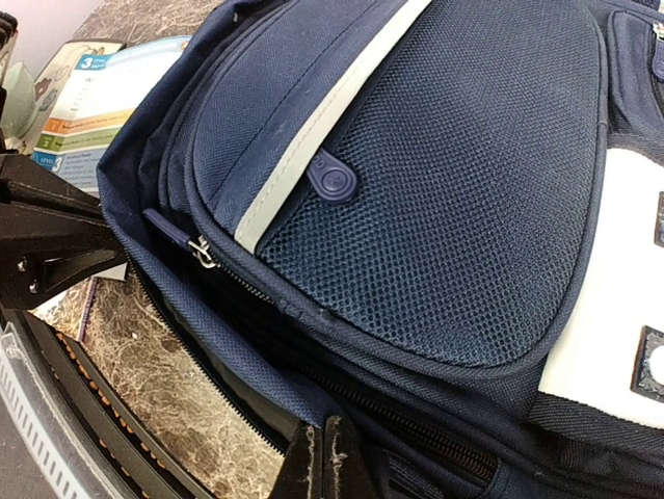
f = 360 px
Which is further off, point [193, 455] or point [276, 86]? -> point [193, 455]
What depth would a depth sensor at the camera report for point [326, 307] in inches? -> about 4 inches
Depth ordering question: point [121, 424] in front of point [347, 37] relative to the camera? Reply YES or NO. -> NO
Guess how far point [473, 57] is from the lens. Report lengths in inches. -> about 5 inches
